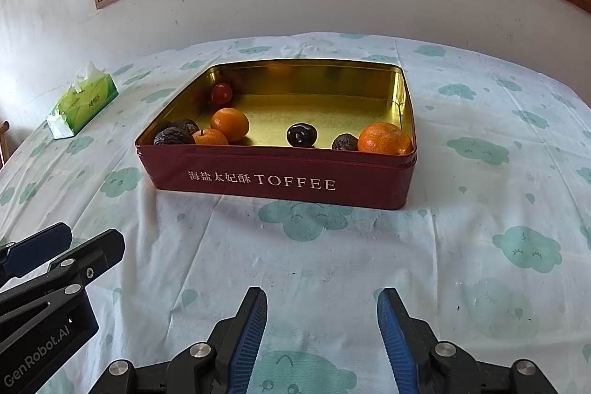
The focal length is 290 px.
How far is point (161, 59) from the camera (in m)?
0.524
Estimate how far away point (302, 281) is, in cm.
18.3
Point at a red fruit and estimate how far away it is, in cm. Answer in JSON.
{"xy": [222, 93], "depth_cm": 31.9}
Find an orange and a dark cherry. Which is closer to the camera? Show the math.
Orange: at (385, 139), depth ≈ 19.8 cm
Dark cherry: at (301, 134), depth ≈ 24.8 cm
Depths: 19.8 < 24.8
Closer to the camera: orange
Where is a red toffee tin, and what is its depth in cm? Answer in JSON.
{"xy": [277, 185], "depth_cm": 21.5}
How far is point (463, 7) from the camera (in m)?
0.477
